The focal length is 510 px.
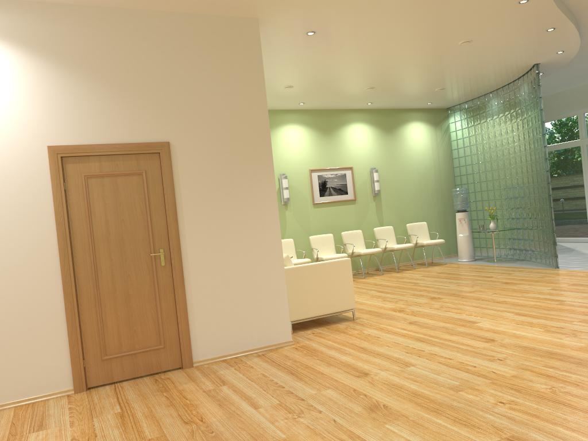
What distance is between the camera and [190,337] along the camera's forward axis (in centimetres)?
478

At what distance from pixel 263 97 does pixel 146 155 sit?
1339 mm

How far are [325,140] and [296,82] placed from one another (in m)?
2.42

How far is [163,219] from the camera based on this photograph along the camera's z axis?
4.72 m

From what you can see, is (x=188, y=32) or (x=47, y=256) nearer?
(x=47, y=256)

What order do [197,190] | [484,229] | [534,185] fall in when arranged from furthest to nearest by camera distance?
[484,229]
[534,185]
[197,190]

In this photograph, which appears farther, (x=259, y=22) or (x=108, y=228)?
(x=259, y=22)

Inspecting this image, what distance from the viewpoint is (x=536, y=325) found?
196 inches

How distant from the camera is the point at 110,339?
4.49 metres

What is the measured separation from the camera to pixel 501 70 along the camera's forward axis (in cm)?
849

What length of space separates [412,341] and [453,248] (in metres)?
7.05

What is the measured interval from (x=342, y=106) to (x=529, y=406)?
773 centimetres

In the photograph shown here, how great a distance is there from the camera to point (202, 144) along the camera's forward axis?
4893mm

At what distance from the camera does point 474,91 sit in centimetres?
990

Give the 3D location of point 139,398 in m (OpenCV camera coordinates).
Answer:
(-1.22, 1.41, 4.03)

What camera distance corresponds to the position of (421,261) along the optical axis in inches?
435

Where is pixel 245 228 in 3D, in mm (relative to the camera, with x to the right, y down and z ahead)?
(-481, 83, 5046)

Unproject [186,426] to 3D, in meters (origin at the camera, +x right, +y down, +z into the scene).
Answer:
(-0.71, 1.37, 3.38)

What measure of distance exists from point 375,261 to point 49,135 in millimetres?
7442

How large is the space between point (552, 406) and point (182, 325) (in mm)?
3083

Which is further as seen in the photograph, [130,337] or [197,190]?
[197,190]

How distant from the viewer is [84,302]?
4.41m

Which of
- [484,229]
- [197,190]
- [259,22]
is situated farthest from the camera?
[484,229]
